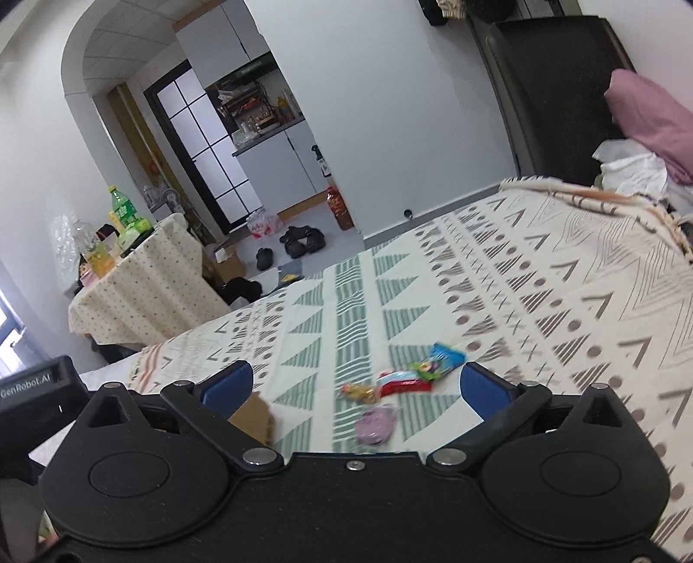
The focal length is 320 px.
The straight-line distance between the lilac pouch located at x=375, y=427 and the bright blue packet located at x=446, y=357 is 0.112 metres.
The straight-line distance between the red wrapper located at x=405, y=386 and the spot at pixel x=627, y=204 is 0.424 metres.
The straight-line distance between the spot at pixel x=256, y=289 and the spot at pixel x=403, y=158 is 1.059 metres.
The straight-line distance between the spot at pixel x=424, y=71 and the spot at pixel x=214, y=165 is 2.488 metres.
The straight-line distance between the spot at pixel x=476, y=40 and the spot at pixel x=320, y=299 is 1.439 metres.
In this image, the depth of the red wrapper located at x=405, y=386 is roughly 0.356 metres.
